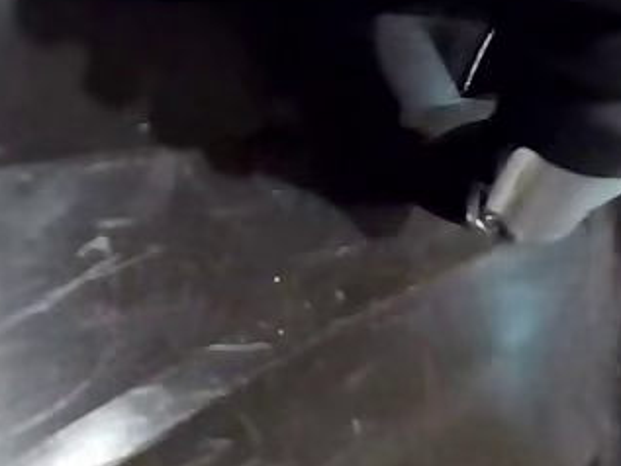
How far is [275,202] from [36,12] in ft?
0.136

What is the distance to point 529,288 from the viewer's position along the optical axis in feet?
0.500

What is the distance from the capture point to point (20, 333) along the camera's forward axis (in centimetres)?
6.7

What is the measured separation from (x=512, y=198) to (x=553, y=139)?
29 millimetres

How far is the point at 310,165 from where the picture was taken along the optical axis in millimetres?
97

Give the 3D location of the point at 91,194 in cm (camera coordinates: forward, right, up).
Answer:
(7.2, -2.7, 0.5)

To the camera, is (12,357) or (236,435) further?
(236,435)

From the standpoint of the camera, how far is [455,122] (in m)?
0.117

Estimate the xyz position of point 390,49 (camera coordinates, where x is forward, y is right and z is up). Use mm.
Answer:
(109, 14, 32)

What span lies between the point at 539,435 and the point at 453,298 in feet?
0.179

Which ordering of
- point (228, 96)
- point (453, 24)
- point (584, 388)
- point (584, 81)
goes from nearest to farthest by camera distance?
point (584, 81), point (228, 96), point (453, 24), point (584, 388)

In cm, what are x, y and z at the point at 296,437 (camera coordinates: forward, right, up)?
(10.0, -0.2, -3.4)

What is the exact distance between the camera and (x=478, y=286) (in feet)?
0.448

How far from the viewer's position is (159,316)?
80 mm

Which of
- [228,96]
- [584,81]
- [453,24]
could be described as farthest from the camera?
[453,24]

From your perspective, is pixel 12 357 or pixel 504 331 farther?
pixel 504 331

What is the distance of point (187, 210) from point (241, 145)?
0.043 ft

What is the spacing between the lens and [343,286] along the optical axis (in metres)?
0.105

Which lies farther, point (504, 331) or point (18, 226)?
point (504, 331)

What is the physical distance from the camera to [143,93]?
7.6 cm

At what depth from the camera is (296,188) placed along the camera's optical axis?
0.095m

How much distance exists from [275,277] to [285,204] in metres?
0.011

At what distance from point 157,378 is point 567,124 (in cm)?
6.0
